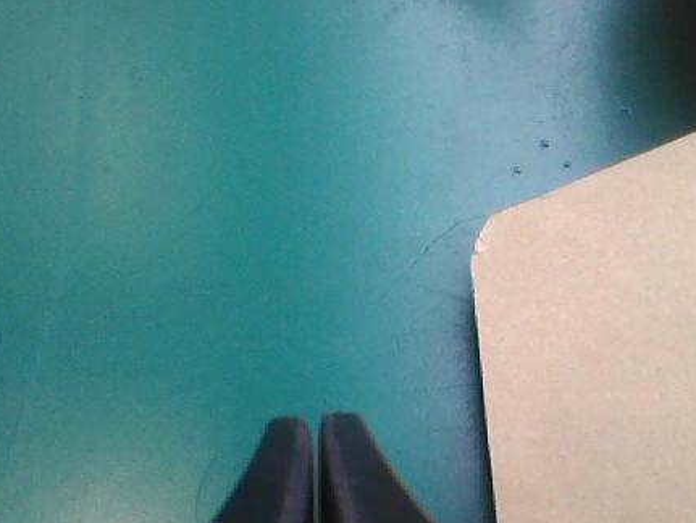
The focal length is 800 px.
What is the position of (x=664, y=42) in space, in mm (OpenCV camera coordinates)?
(111, -77, 291)

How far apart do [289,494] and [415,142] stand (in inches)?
8.48

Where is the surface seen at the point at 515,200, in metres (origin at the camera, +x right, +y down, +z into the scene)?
(0.058, -0.021, 0.282)

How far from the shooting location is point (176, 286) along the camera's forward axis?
289 millimetres

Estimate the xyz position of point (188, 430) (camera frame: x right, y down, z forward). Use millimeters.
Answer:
(-55, 59, 274)

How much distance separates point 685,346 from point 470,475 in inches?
3.15

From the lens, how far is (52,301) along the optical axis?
294 mm

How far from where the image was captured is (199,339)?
0.282 m

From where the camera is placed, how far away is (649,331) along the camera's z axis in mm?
265

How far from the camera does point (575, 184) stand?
282 millimetres

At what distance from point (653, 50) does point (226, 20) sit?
0.159 metres

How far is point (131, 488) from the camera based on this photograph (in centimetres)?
27.1

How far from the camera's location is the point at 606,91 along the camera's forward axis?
0.947 ft

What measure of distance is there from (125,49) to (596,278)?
20.1 centimetres

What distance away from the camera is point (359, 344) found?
27.5cm

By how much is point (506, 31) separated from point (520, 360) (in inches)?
4.81

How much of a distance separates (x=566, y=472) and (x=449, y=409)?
0.040m

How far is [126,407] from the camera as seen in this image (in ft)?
0.915
